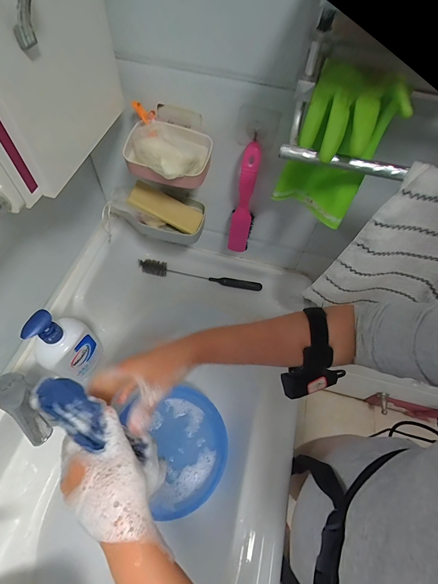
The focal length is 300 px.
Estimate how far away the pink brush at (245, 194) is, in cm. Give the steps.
Edge pixels: (255, 136), (236, 252)
True span parallel to the image plane ≈ 21.9 cm
Span in pixels = sqrt((255 - 236)^2 + (252 - 136)^2) = 118 px
Distance from the camera = focal length * true span / span in pixels = 300 * 21.9 / 118 = 55.7 cm
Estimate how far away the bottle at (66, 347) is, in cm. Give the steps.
Edge pixels: (24, 324), (97, 363)
True span parallel to the image plane ≈ 14.4 cm
Span in pixels = sqrt((97 - 24)^2 + (363 - 324)^2) = 83 px
Distance from the camera = focal length * true span / span in pixels = 300 * 14.4 / 83 = 52.0 cm
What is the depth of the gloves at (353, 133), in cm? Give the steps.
Edge pixels: (381, 73), (321, 223)
True span parallel to the image plane ≈ 21.1 cm
Span in pixels = sqrt((381 - 321)^2 + (223 - 73)^2) = 162 px
Distance from the camera = focal length * true span / span in pixels = 300 * 21.1 / 162 = 39.1 cm
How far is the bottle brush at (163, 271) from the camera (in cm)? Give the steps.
Edge pixels: (138, 263), (261, 290)
True span parallel to the image plane ≈ 29.5 cm
Span in pixels = sqrt((261 - 138)^2 + (290 - 263)^2) = 126 px
Distance from the camera = focal length * true span / span in pixels = 300 * 29.5 / 126 = 70.2 cm
